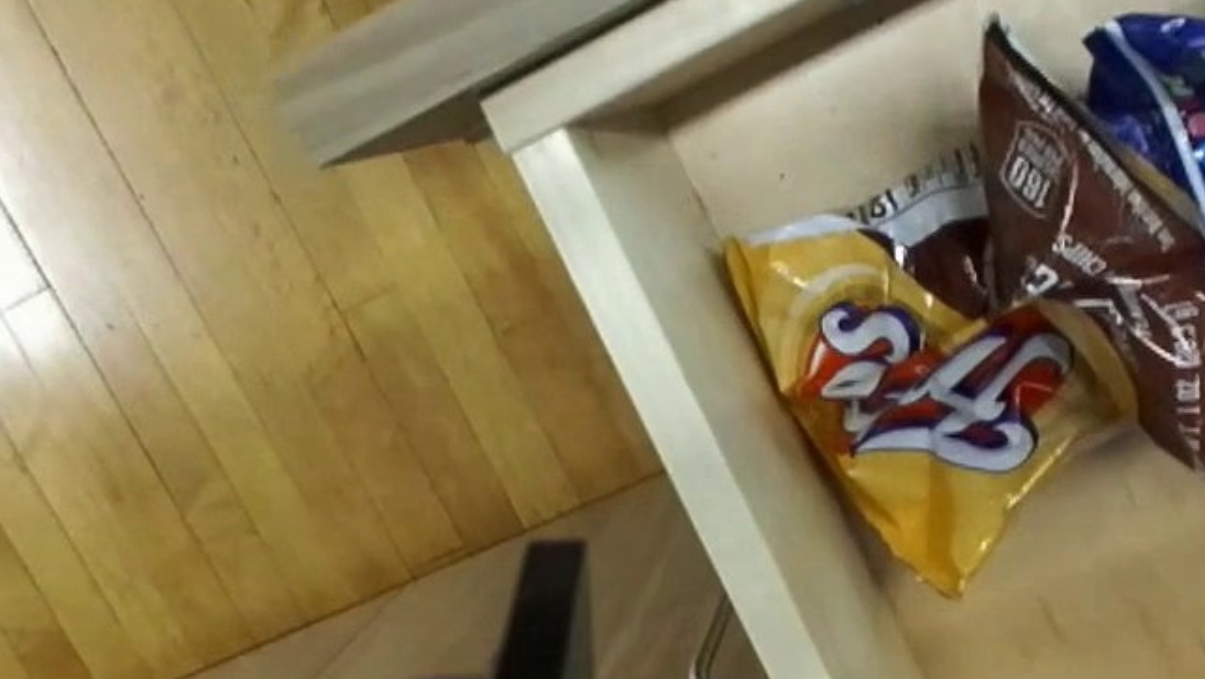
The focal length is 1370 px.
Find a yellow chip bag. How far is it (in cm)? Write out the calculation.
Location: (943, 398)
Endpoints: (836, 216), (1013, 506)
Size in the image = sqrt((1013 - 836)**2 + (506 - 216)**2) = 340 px
Physical size ~ 8.6 cm
Distance from the camera = focal length * physical size / size in the image = 1370 * 8.6 / 340 = 34.7 cm
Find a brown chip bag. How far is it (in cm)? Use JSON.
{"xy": [1102, 254], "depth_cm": 30.9}
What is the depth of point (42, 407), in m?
1.288
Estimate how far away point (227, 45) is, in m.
1.158
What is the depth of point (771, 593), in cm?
29.5
